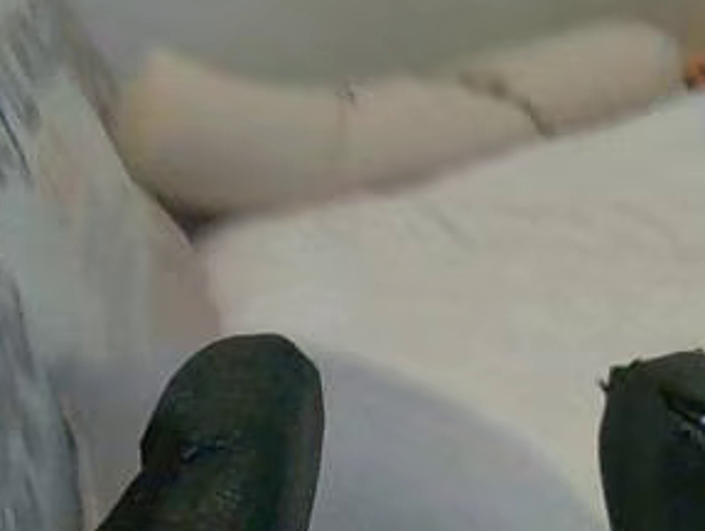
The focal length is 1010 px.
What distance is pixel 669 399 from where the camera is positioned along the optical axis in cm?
8.4

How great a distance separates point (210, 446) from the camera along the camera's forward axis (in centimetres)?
7.8

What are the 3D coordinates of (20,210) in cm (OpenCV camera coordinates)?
(-17.5, -2.8, 53.9)

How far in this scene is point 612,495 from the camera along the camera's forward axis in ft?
0.314

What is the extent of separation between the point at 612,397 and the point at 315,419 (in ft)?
0.098

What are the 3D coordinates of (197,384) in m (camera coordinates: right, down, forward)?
(-0.014, 0.011, 0.090)

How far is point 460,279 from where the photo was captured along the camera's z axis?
3.037 ft

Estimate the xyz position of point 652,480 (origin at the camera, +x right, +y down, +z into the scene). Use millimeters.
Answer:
(26, 19, 86)

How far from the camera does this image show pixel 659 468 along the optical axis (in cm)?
8.5

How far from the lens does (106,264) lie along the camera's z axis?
2.216 feet

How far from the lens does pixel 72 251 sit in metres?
0.601

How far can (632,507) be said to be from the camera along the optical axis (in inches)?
3.55

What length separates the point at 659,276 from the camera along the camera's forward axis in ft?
2.846

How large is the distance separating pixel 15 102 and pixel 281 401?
603mm
